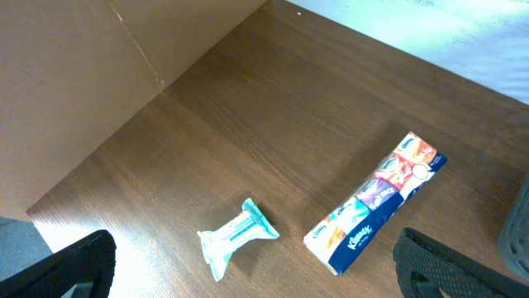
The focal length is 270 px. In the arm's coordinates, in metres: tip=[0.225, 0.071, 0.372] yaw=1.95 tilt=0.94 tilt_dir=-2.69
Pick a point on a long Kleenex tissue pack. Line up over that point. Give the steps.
Long Kleenex tissue pack: at (336, 239)
Going straight down, the gripper lands at: (287, 278)
Offset right in the picture: about 0.077 m
Offset up in the picture: about 0.052 m
Picture right, in the arm's axes = (cos(yaw), sin(yaw)) = (cos(1.95), sin(1.95)) = (-0.370, 0.929)
Picture up, in the arm's axes = (-sin(yaw), cos(yaw)) = (-0.929, -0.370)
Move = offset right * picture right + offset up * picture up = 0.077 * (-0.370, 0.929) + 0.052 * (-0.929, -0.370) = (-0.077, 0.052) m
New position = tip + move = (0.225, 0.071) + (-0.077, 0.052) = (0.148, 0.123) m
Length of the move = sqrt((-0.077)^2 + 0.052^2) = 0.093 m
Lined up already (within 0.02 m)? 0.093 >= 0.02, so no
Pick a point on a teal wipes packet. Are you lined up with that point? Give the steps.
Teal wipes packet: at (249, 227)
Going straight down, the gripper lands at: (287, 278)
Offset right in the picture: about -0.059 m
Offset up in the picture: about 0.075 m
Picture right, in the arm's axes = (cos(yaw), sin(yaw)) = (cos(1.95), sin(1.95)) = (-0.370, 0.929)
Picture up, in the arm's axes = (-sin(yaw), cos(yaw)) = (-0.929, -0.370)
Move = offset right * picture right + offset up * picture up = -0.059 * (-0.370, 0.929) + 0.075 * (-0.929, -0.370) = (-0.048, -0.083) m
New position = tip + move = (0.225, 0.071) + (-0.048, -0.083) = (0.177, -0.012) m
Length of the move = sqrt((-0.048)^2 + (-0.083)^2) = 0.096 m
Lined up (within 0.02 m)? 0.096 >= 0.02, so no
